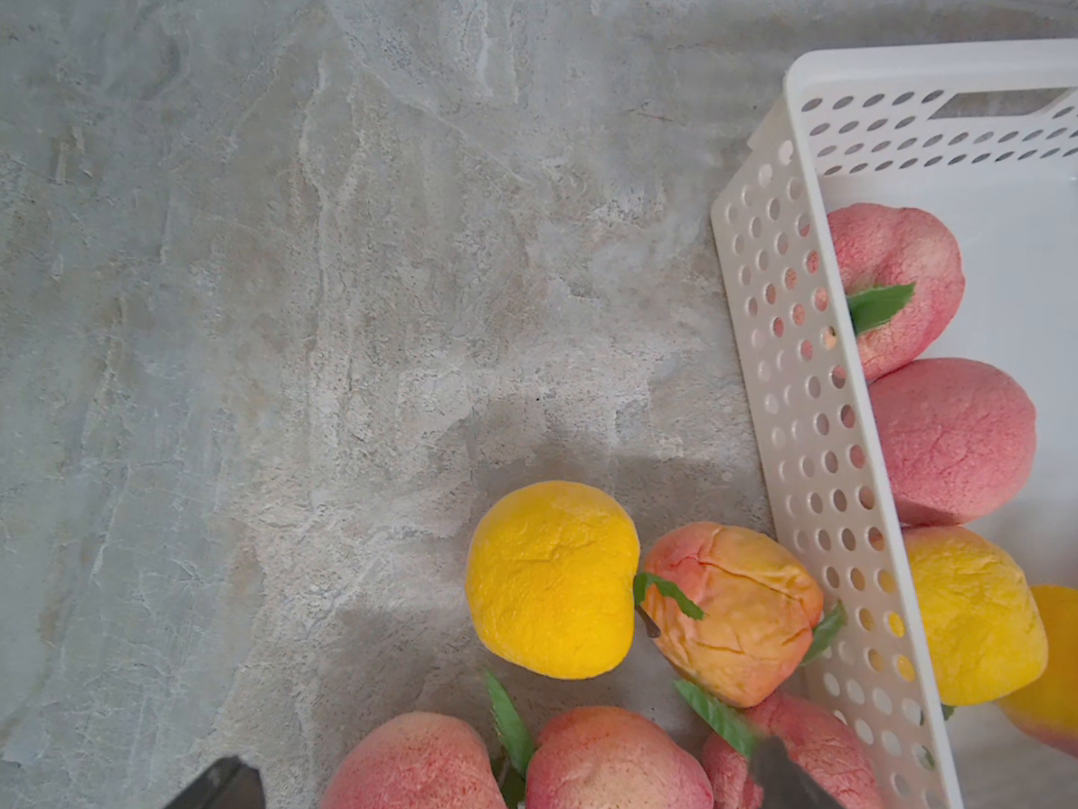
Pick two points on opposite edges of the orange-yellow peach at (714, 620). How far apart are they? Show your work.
True span ~ 6.1 cm
Edges: (680, 673), (770, 538)
Span in the image = sqrt((770 - 680)**2 + (673 - 538)**2) = 162 px
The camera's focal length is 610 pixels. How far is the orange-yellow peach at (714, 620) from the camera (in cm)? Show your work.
Distance = focal length * true span / span in the image = 610 * 6.1 / 162 = 23.0 cm
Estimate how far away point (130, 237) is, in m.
0.266
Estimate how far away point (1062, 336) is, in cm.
32.2
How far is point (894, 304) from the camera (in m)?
0.238
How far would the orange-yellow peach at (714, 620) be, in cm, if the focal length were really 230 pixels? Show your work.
Distance = focal length * true span / span in the image = 230 * 6.1 / 162 = 8.7 cm
